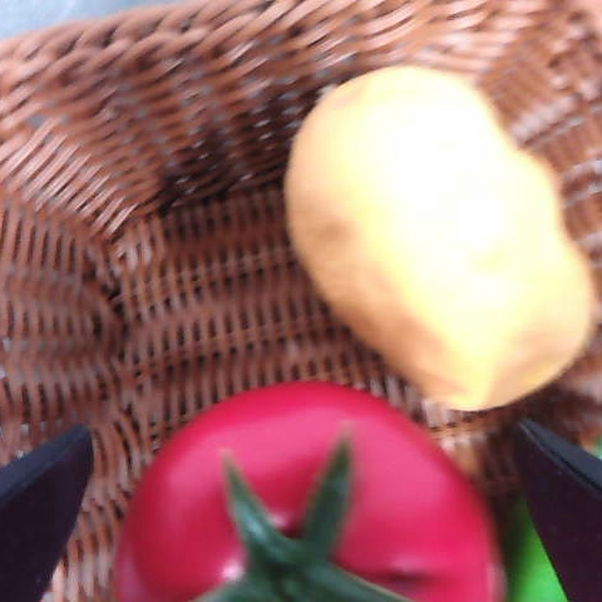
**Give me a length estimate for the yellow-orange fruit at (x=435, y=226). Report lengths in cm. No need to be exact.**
9 centimetres

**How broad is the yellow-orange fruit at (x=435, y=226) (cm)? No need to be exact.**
6 centimetres

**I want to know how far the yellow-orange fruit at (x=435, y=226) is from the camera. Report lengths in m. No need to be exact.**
0.13 metres

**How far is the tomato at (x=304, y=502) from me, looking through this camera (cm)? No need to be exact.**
11 centimetres

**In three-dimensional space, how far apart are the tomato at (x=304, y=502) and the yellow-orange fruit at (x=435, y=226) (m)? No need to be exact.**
0.07 metres

